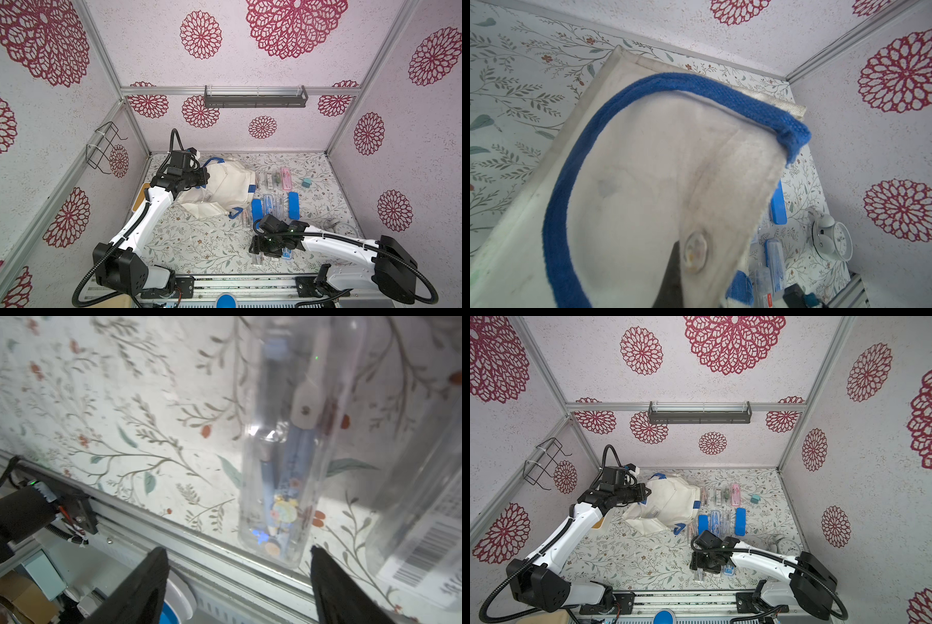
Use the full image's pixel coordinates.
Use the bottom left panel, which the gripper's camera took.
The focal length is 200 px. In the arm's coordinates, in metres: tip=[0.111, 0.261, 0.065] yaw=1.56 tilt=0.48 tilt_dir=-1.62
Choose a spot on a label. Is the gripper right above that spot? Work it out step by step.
Label: pixel (451, 519)
Where the gripper would land: (275, 496)
Offset right in the picture ≈ 0.077 m
Offset up in the picture ≈ 0.028 m (as if seen from straight overhead; perspective puts the point's pixel below the landing spot)
Picture right, in the arm's axes = (cos(yaw), sin(yaw)) = (cos(1.56), sin(1.56)) = (0.011, 1.000)
Picture up, in the arm's axes = (-sin(yaw), cos(yaw)) = (-1.000, 0.011)
Move = offset right * picture right + offset up * picture up = 0.077 * (0.011, 1.000) + 0.028 * (-1.000, 0.011) = (-0.027, 0.077) m
Goal = tip + move = (0.111, 0.261) + (-0.027, 0.077) = (0.084, 0.338) m
Distance to move = sqrt((-0.027)^2 + 0.077^2) = 0.082 m
Lined up (within 0.02 m)? 0.082 >= 0.02, so no
